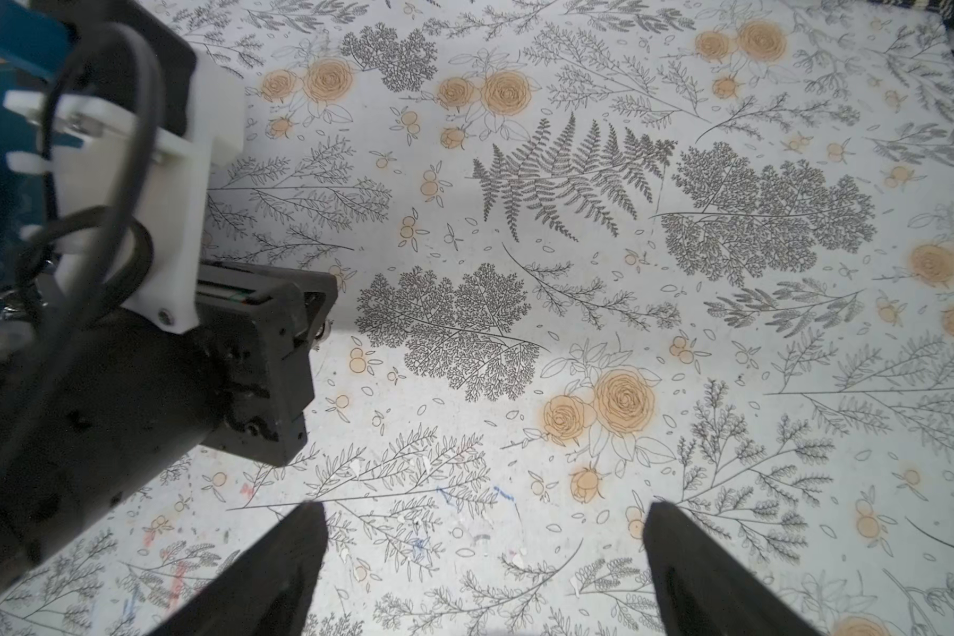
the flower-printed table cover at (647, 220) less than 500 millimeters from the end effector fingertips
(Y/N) Y
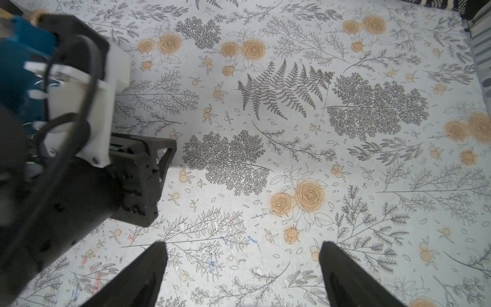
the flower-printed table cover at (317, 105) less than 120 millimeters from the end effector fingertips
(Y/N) N
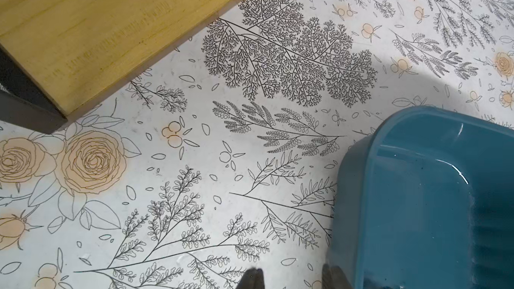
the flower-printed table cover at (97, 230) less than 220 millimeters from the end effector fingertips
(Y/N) Y
